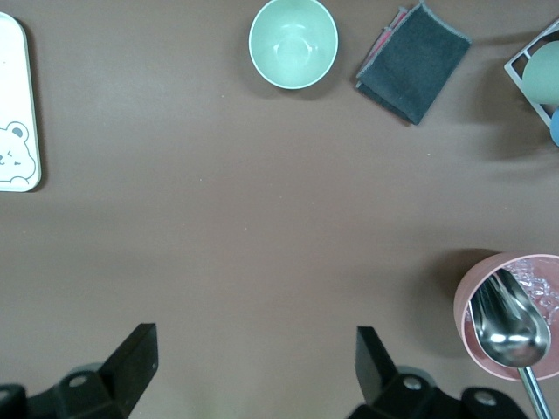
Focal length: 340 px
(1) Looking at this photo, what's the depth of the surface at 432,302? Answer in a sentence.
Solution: In camera coordinates, the surface at 432,302 has a depth of 57.2 cm.
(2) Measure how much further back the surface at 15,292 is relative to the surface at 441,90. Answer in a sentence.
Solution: Relative to the camera, the surface at 15,292 is deeper than the surface at 441,90 by 8.2 cm.
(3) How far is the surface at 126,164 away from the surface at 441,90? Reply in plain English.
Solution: Straight-line distance, the surface at 126,164 to the surface at 441,90: 50.7 cm.
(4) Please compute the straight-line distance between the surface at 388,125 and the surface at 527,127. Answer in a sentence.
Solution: The distance of the surface at 388,125 from the surface at 527,127 is about 21.5 cm.
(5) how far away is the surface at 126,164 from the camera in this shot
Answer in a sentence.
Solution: The surface at 126,164 has a depth from the camera of 54.4 cm.
